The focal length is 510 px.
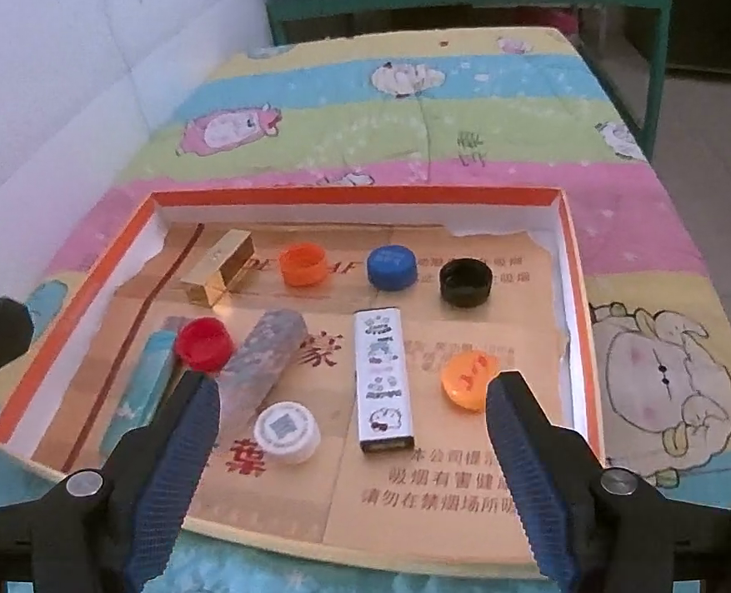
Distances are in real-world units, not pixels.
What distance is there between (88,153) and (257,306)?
0.290 metres

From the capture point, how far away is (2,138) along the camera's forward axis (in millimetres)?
327

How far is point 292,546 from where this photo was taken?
0.596 feet

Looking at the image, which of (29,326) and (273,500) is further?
(273,500)

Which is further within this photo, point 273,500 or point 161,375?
point 161,375

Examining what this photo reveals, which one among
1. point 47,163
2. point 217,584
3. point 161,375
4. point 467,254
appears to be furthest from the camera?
point 47,163

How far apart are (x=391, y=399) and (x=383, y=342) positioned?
1.32 inches

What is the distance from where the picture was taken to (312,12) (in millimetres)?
883

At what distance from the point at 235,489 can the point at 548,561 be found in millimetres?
182

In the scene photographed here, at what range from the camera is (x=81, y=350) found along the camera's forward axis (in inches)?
11.55

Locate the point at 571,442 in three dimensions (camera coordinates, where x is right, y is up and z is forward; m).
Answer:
(0.039, -0.028, 0.089)

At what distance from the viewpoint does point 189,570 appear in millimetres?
198

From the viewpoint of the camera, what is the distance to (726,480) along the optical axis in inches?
7.45

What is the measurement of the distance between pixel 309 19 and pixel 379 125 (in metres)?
0.695

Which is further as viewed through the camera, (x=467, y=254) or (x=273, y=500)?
(x=467, y=254)

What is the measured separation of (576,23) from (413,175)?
132.6 centimetres

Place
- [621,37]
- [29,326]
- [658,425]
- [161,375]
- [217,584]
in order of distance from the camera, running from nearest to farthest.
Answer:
[29,326], [217,584], [658,425], [161,375], [621,37]

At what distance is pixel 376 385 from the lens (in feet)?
0.802

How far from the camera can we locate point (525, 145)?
40.7 centimetres

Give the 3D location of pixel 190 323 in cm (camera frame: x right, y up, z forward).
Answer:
(-10.0, -1.7, 28.3)

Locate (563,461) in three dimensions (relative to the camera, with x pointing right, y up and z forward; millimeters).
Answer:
(35, -30, 84)

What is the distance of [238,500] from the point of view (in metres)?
0.223

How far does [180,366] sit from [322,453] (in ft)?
0.332
